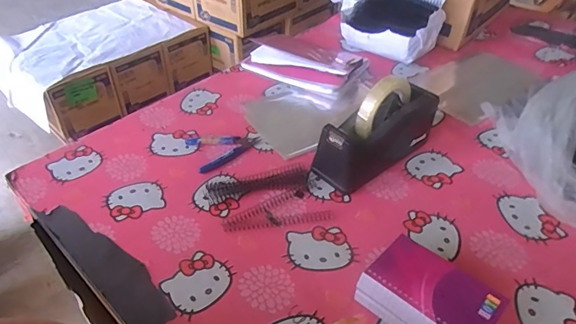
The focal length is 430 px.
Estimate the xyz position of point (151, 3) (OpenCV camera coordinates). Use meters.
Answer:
(-0.824, -0.947, 2.560)

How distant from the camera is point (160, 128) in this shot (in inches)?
30.07

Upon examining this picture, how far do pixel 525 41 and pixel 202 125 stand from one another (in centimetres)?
82.4

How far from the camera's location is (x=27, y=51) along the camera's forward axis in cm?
200.1

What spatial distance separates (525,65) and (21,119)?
2418 millimetres

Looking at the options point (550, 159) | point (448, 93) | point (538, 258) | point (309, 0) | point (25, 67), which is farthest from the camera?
point (309, 0)

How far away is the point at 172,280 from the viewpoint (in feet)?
1.692

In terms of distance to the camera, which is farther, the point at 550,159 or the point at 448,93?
the point at 448,93

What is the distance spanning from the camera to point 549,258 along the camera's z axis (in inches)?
22.35

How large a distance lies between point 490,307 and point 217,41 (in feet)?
6.960

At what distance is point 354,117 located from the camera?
664 millimetres

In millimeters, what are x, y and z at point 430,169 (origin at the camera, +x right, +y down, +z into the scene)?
(225, 13, 697)

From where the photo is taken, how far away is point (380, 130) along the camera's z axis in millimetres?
647

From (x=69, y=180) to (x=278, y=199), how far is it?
333 millimetres

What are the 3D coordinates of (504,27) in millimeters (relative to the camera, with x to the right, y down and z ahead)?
(548, -340, 1150)

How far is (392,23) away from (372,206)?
48.4cm

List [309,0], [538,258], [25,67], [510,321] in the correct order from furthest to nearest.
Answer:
[309,0] → [25,67] → [538,258] → [510,321]

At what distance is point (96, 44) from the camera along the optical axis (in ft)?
6.838

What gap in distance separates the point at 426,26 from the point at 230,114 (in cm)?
43.2

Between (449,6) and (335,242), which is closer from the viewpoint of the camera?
(335,242)

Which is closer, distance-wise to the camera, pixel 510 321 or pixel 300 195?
pixel 510 321

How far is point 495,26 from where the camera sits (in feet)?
3.766

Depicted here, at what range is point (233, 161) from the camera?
69.3cm
